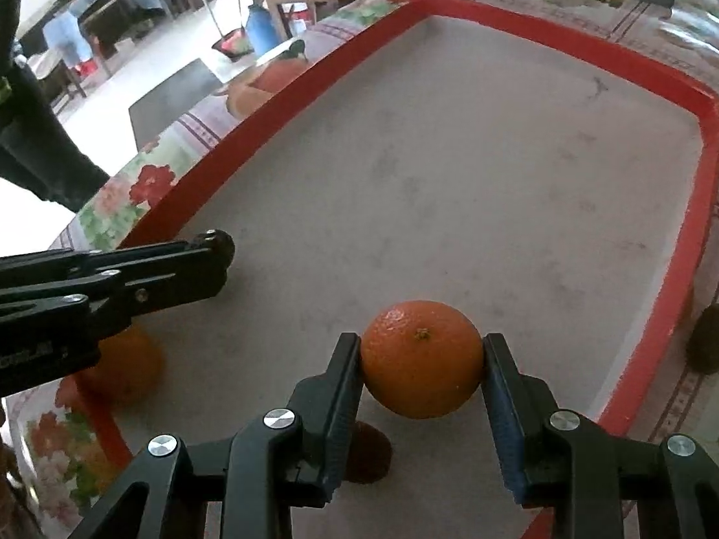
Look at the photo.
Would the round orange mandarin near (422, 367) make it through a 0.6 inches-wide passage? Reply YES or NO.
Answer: NO.
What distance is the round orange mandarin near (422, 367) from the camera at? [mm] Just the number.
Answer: 101
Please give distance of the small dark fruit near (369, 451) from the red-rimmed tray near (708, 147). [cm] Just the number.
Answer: 19.0
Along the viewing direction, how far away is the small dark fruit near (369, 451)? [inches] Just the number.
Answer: 4.3
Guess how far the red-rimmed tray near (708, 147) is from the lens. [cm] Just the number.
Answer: 14.6
